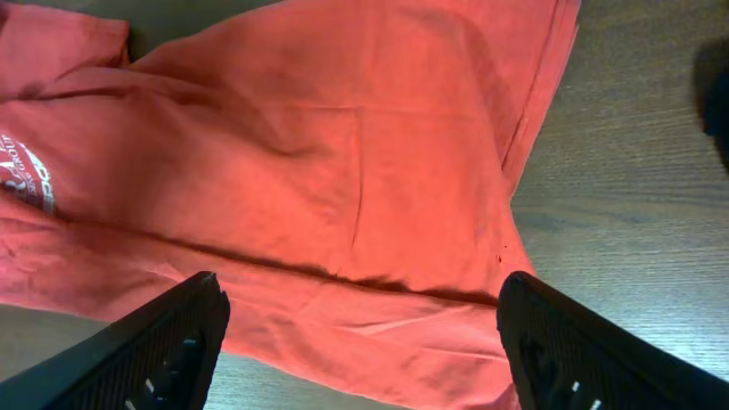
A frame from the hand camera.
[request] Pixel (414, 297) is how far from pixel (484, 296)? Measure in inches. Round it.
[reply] It's about 2 in.
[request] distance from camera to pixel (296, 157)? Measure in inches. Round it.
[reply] Roughly 13 in.
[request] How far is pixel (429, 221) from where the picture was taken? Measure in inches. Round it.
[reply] Looks like 11 in.
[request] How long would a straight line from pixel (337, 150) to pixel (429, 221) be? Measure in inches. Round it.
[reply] Around 4 in.
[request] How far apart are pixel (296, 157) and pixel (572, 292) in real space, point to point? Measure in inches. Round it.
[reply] It comes to 9 in.
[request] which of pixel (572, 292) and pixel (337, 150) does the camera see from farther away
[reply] That would be pixel (337, 150).
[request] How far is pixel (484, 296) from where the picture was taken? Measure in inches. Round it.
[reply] Close to 11 in.
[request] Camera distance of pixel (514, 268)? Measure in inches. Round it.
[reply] About 11 in.
